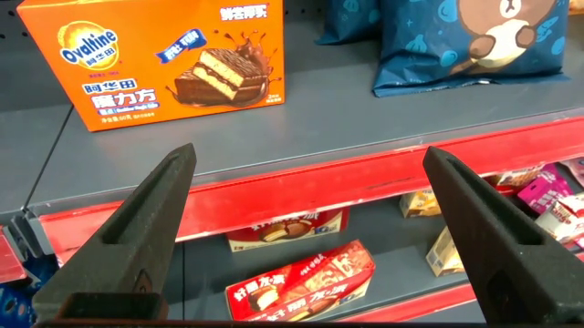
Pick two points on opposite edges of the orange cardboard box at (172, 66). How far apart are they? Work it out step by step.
Actual span ≈ 18.3 cm
Endpoints: (49, 66), (285, 66)
Apparent span = 285 - 49 = 236 px
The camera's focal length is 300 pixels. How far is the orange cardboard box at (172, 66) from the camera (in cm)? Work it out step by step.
Depth = focal length * actual span / apparent span = 300 * 18.3 / 236 = 23.3 cm
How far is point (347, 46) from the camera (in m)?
0.40
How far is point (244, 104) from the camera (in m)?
0.28
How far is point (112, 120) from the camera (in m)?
0.26
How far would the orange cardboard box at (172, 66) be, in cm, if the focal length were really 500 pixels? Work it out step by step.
Depth = focal length * actual span / apparent span = 500 * 18.3 / 236 = 38.8 cm
